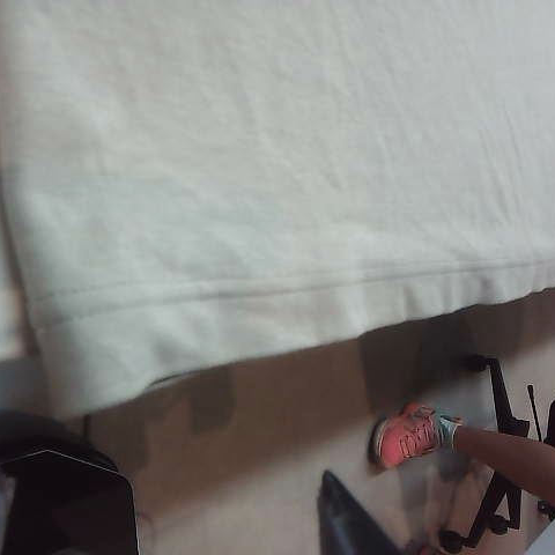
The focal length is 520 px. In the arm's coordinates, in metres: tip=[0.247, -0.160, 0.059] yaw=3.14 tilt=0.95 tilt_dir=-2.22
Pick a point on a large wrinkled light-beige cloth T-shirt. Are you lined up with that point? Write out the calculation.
Large wrinkled light-beige cloth T-shirt: at (294, 175)
Spot straight below the gripper: (74, 465)
Error right in the image ~ 0.072 m
Error up in the image ~ 0.089 m
Image right, in the arm's axes = (cos(yaw), sin(yaw)) = (cos(3.14), sin(3.14)) = (-1.000, 0.002)
Image up, in the arm's axes = (-sin(yaw), cos(yaw)) = (-0.002, -1.000)
Move = error right * image right + error up * image up = 0.072 * (-1.000, 0.002) + 0.089 * (-0.002, -1.000) = (-0.072, -0.089) m
New position = tip + move = (0.247, -0.160) + (-0.072, -0.089) = (0.175, -0.249) m
Distance to move = sqrt((-0.072)**2 + (-0.089)**2) = 0.114 m
Lined up (within 0.02 m)? 0.114 >= 0.02, so no
